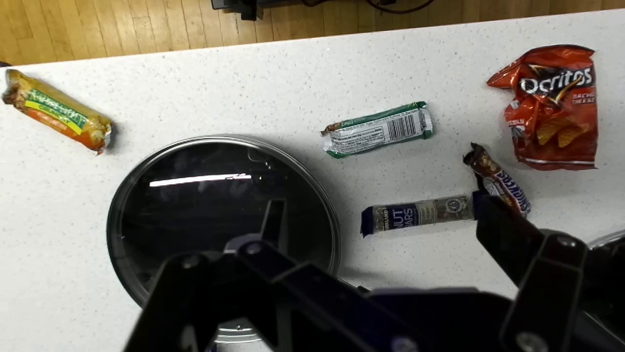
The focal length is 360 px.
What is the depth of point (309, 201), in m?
0.47
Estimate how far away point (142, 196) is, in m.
0.45
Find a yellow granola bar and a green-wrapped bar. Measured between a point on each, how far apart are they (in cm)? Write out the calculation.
Yellow granola bar: pixel (59, 112), depth ≈ 41.2 cm
Green-wrapped bar: pixel (378, 130), depth ≈ 42.2 cm
Offset in the image plane ≈ 37.1 cm
Depth offset = 42.2 - 41.2 = 1.0 cm
Straight-line distance = sqrt(offset in the image plane^2 + depth offset^2) = sqrt(37.1^2 + 1.0^2) = 37.1 cm
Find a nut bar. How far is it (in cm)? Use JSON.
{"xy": [415, 214], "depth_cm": 46.1}
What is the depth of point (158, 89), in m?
0.43
